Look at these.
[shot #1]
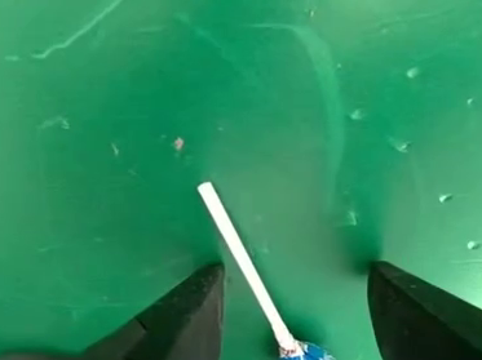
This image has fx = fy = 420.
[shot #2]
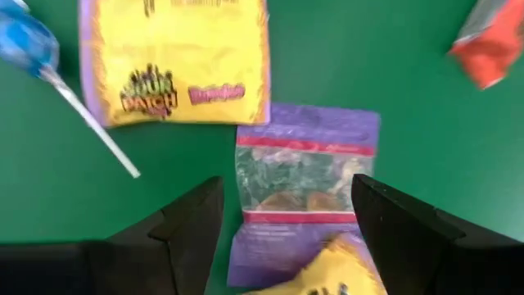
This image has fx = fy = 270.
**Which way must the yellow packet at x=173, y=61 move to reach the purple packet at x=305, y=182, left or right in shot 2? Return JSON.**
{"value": "right"}

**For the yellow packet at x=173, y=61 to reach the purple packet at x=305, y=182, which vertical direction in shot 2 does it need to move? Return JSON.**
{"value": "down"}

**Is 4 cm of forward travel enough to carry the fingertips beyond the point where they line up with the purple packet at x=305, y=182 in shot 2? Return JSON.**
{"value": true}

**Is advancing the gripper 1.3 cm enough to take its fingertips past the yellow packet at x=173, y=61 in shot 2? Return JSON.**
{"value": false}

